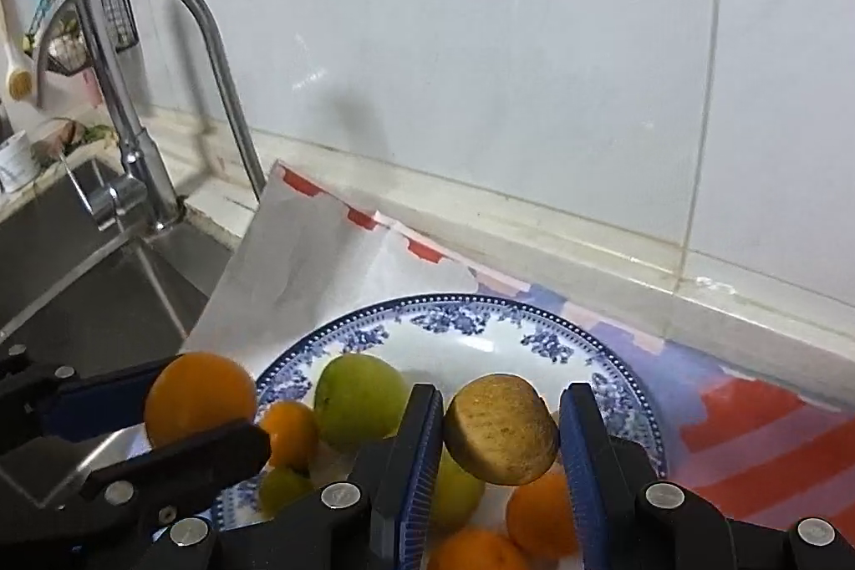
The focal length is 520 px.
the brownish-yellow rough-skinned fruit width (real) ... 3 centimetres
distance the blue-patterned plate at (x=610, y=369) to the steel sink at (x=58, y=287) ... 56 centimetres
